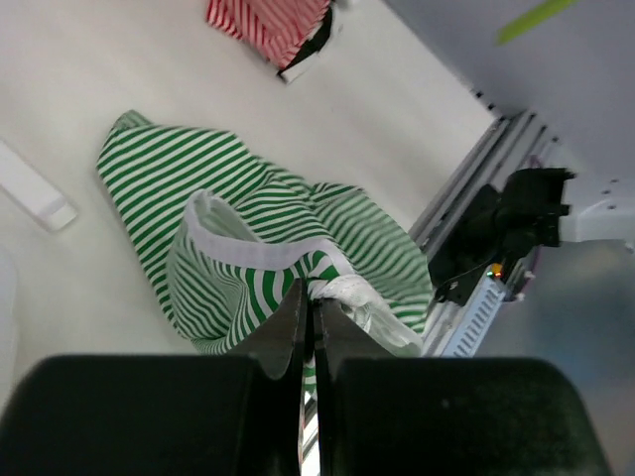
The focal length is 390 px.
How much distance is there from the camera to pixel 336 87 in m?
0.540

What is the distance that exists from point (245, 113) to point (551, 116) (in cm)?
54.1

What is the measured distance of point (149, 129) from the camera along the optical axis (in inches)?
15.41

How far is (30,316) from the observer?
0.339 meters

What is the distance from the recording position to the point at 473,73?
0.695 meters

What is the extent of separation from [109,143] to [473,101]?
553mm

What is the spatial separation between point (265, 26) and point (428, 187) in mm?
299

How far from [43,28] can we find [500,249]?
0.577 metres

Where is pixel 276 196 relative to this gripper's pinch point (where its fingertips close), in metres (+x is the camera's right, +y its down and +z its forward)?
(-0.044, -0.068, 0.271)

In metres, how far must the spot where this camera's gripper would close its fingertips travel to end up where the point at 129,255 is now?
0.299

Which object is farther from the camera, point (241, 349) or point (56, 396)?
point (241, 349)

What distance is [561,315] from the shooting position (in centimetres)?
57.7

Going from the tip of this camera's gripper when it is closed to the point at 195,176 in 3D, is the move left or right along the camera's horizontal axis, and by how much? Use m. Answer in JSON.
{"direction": "left", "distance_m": 0.125}

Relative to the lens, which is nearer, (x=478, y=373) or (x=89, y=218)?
(x=478, y=373)

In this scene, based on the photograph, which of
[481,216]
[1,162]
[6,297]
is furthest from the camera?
[481,216]

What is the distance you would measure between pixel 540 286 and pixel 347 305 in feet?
1.842

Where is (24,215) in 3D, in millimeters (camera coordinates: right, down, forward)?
(-276, -24, 358)

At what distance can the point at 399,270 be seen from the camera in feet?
1.321

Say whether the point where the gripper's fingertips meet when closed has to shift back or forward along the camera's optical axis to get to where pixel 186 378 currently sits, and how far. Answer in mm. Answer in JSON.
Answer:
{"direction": "back", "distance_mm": 117}

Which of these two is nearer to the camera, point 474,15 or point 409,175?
point 409,175

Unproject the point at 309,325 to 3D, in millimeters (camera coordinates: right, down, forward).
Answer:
(-3, 23, 107)

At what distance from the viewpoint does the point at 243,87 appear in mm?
485

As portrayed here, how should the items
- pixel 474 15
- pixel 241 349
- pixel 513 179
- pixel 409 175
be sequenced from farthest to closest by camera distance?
1. pixel 474 15
2. pixel 409 175
3. pixel 513 179
4. pixel 241 349

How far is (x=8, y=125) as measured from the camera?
375mm

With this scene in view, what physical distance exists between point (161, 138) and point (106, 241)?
0.383 feet

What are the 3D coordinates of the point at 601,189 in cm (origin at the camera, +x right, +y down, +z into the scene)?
(29.3, -5.4, 39.6)

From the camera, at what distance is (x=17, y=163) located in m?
0.353
